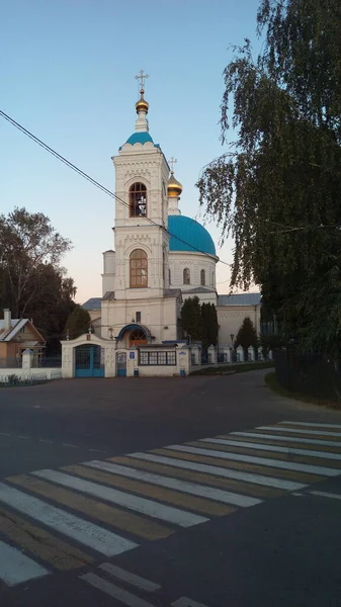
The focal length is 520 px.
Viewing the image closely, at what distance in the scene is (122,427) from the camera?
40.8 ft

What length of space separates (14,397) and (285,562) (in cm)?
1943

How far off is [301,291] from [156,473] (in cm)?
1119

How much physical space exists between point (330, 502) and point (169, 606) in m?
3.01

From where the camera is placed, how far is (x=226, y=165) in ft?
48.3

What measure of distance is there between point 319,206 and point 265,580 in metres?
12.0

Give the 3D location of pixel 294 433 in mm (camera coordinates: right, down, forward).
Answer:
(2622, 2739, 10938)

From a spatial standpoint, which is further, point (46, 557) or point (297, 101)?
point (297, 101)

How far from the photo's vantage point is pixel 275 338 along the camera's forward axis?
29.0 metres

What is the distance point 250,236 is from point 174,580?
1137 centimetres

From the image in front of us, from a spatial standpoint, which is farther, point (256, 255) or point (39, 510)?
point (256, 255)

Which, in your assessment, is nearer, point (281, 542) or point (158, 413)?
point (281, 542)

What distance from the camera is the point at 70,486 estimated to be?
678cm

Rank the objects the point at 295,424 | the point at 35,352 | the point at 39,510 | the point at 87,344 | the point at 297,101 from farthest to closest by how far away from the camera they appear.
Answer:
1. the point at 35,352
2. the point at 87,344
3. the point at 297,101
4. the point at 295,424
5. the point at 39,510

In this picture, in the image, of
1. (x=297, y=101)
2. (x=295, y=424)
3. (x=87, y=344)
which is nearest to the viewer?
(x=295, y=424)

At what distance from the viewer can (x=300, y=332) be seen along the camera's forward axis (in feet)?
56.9

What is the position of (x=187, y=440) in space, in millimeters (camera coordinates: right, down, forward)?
(343, 2736, 10359)

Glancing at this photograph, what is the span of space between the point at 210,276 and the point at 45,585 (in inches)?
2223

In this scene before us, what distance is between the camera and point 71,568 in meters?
4.20

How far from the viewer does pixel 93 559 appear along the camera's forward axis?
4348 millimetres

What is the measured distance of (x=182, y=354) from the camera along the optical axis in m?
32.6

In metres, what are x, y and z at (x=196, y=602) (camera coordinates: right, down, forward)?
(0.18, 2.07, 3.59)

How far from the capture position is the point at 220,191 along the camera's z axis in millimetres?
14906
